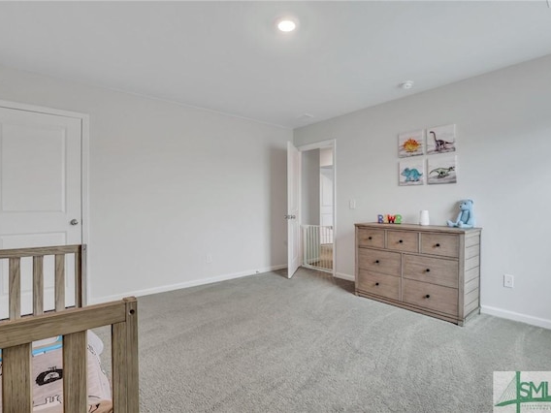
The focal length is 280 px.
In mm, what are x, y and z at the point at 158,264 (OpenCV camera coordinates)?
(-1414, 701, 3456)

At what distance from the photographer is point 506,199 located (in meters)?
2.56

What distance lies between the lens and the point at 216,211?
3.93 metres

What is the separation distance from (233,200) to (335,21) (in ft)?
8.73

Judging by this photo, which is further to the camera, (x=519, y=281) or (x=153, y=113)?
(x=153, y=113)

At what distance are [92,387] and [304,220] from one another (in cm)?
459

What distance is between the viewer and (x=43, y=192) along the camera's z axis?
2.79 metres

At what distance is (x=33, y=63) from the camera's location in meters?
2.58

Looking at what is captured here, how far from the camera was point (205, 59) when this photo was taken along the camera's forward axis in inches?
97.8

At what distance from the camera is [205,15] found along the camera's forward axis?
1.91 m

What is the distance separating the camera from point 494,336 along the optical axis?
2.23 m

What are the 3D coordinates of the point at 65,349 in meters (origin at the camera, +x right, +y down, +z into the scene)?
(-0.54, 0.37, 0.75)

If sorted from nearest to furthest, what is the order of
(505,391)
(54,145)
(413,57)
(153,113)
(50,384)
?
(50,384) → (505,391) → (413,57) → (54,145) → (153,113)

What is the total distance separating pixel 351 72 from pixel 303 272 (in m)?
2.90

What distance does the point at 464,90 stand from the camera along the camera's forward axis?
283 cm

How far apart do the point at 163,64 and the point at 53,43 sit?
2.59ft

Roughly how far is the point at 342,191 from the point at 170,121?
2.47 metres

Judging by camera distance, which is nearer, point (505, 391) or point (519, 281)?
point (505, 391)

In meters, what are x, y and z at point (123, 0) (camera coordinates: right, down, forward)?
(-0.94, -1.28, 1.77)

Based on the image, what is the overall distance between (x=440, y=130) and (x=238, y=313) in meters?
2.86

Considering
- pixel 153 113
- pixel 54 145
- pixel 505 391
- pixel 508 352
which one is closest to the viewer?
pixel 505 391

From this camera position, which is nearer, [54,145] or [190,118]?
[54,145]

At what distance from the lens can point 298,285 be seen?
12.1 feet
